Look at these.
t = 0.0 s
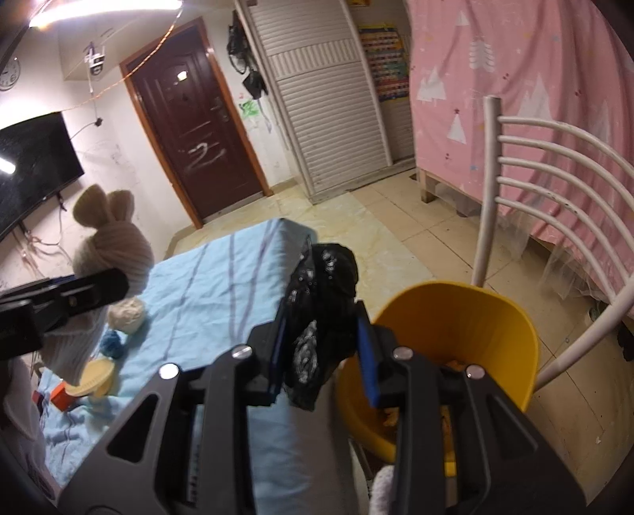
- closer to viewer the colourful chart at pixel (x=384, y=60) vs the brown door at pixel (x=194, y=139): the colourful chart
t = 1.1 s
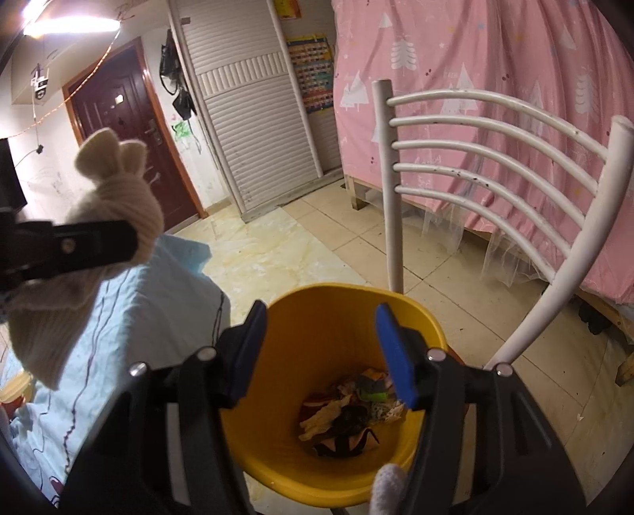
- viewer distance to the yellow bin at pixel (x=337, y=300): 291 millimetres
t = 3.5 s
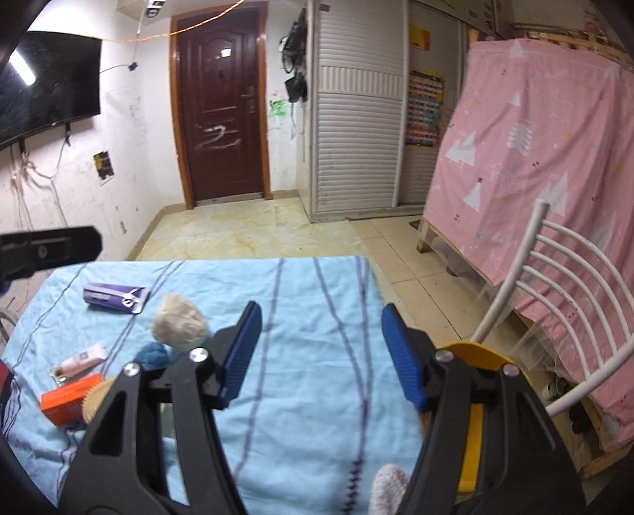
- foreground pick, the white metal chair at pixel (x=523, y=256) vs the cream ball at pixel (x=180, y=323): the cream ball
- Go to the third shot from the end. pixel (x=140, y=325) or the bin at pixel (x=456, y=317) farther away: the bin at pixel (x=456, y=317)
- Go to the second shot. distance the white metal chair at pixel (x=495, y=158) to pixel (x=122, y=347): 401 millimetres
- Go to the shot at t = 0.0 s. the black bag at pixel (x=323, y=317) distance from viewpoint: 101 millimetres
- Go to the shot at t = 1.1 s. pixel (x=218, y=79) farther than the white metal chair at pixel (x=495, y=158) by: 1070 millimetres
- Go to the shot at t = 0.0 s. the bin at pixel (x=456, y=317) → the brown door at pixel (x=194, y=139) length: 2464 millimetres
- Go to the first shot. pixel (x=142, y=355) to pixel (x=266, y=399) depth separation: 123 millimetres
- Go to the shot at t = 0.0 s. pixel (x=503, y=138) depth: 277 millimetres
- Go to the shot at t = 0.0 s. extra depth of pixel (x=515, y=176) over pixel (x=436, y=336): 417 millimetres
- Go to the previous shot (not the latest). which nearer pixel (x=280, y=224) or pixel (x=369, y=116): pixel (x=369, y=116)
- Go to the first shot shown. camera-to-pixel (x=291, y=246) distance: 286 millimetres
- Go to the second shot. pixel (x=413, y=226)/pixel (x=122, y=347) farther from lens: pixel (x=413, y=226)
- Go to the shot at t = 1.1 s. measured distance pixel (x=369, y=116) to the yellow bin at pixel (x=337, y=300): 1132 millimetres
